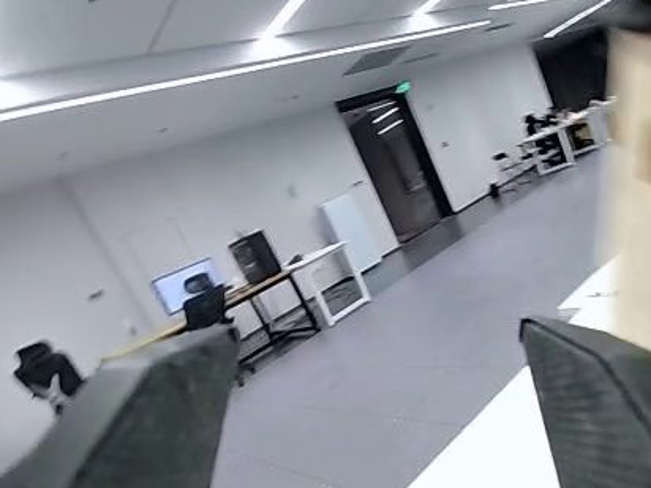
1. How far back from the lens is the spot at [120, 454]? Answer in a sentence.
The range from the camera to the spot at [120, 454] is 5.8 centimeters.
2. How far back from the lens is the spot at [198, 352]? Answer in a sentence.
The range from the camera to the spot at [198, 352] is 8.1 centimeters.
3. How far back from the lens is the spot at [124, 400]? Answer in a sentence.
The range from the camera to the spot at [124, 400] is 6.2 centimeters.
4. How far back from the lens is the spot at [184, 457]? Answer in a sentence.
The range from the camera to the spot at [184, 457] is 7.2 centimeters.
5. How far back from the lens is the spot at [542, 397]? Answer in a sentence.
The range from the camera to the spot at [542, 397] is 8.7 centimeters.
